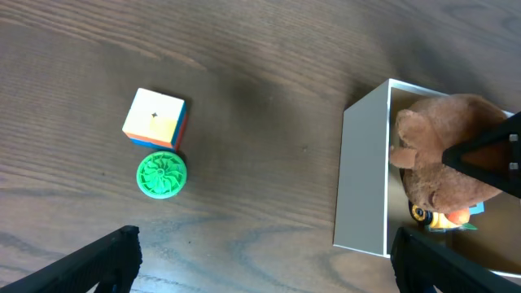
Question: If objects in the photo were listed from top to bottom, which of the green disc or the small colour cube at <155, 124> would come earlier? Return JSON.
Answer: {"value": "the small colour cube"}

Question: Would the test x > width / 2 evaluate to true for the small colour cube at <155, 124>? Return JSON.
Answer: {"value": "no"}

